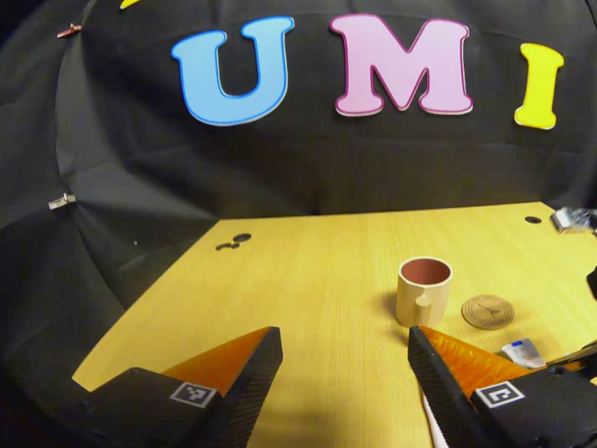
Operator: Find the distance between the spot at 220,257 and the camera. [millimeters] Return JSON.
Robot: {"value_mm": 621}
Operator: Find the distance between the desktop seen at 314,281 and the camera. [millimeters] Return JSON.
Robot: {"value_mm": 489}
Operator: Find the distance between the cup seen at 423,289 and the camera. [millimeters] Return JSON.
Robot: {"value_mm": 296}
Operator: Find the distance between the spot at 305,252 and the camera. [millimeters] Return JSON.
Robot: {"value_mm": 594}
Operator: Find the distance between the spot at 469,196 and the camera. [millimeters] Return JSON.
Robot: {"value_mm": 646}
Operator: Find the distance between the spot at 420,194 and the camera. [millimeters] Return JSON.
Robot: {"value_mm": 670}
